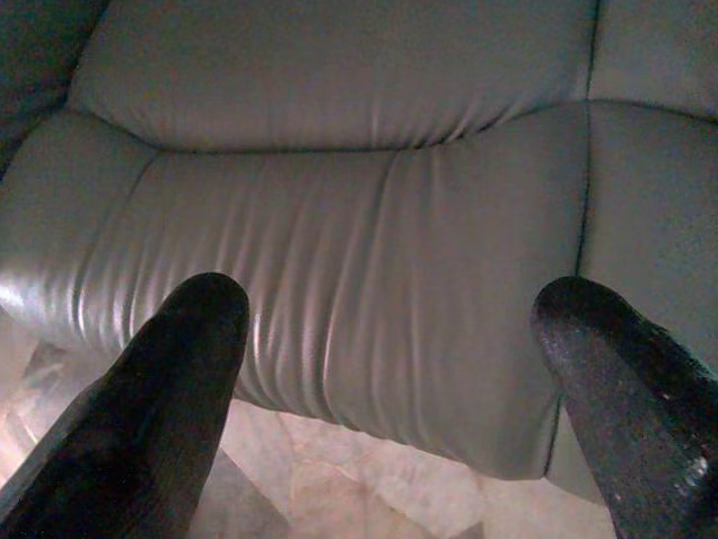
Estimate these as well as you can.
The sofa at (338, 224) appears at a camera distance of 0.33 meters.
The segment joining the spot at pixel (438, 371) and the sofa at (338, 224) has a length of 0.13 meters.
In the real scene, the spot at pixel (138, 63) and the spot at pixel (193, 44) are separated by 0.07 meters, point to point.
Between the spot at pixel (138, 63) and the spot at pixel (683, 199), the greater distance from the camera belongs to the spot at pixel (138, 63).
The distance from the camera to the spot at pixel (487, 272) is 0.29 meters.
